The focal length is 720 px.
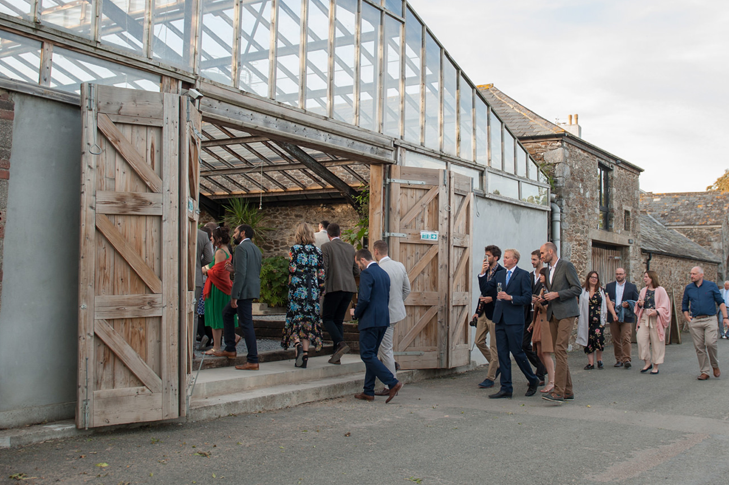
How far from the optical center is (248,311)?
8642 millimetres

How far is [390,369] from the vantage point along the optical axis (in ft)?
27.8

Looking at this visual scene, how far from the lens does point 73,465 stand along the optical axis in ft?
17.4

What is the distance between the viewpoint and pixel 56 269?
20.9ft

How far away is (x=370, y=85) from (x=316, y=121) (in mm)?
1537

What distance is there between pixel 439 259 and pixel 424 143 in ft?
6.74

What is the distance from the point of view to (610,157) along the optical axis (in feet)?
59.1

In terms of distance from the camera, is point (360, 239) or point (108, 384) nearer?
point (108, 384)

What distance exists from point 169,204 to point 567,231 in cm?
1097

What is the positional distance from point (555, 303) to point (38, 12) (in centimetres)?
621

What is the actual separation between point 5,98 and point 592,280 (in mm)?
9597

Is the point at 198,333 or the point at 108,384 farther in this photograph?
the point at 198,333

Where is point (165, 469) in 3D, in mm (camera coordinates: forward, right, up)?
(5243, -1382, -1580)

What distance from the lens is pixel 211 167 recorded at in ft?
52.9

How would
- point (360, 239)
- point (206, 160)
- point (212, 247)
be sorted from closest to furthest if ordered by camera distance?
1. point (212, 247)
2. point (360, 239)
3. point (206, 160)

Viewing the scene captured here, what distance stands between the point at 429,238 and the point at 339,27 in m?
3.23

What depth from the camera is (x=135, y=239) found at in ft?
21.2

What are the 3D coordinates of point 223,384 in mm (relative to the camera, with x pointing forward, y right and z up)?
(7848, -1485, -1497)

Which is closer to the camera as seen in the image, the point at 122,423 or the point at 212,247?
the point at 122,423

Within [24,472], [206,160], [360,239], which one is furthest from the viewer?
[206,160]

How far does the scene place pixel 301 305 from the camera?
9098mm

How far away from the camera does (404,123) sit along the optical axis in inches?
431

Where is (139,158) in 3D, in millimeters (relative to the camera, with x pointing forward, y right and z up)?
(6435, -1973, 747)
